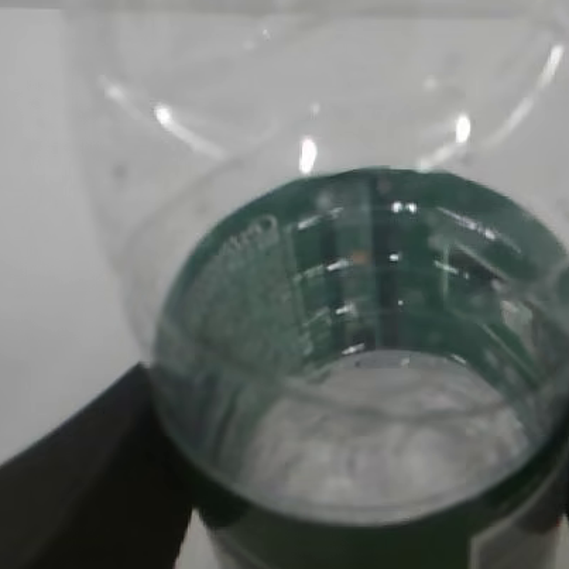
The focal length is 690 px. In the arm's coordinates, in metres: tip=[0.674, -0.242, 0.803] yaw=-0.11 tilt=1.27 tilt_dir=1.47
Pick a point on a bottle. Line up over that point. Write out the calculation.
Bottle: at (446, 20)
Spot straight below the gripper: (377, 491)
Gap right in the image ≈ 0.041 m
Gap up in the image ≈ 0.258 m
Image right, in the arm's axes = (cos(yaw), sin(yaw)) = (cos(-0.11), sin(-0.11)) = (0.994, -0.110)
Image up, in the arm's axes = (-sin(yaw), cos(yaw)) = (0.110, 0.994)
Move = gap right × image right + gap up × image up = 0.041 × (0.994, -0.110) + 0.258 × (0.110, 0.994) = (0.069, 0.252) m
Goal = tip + move = (0.674, -0.242) + (0.069, 0.252) = (0.743, 0.010) m
Length of the move = √(0.069² + 0.252²) = 0.261 m
Already lined up (within 0.02 m)? 0.261 ≥ 0.02, so no
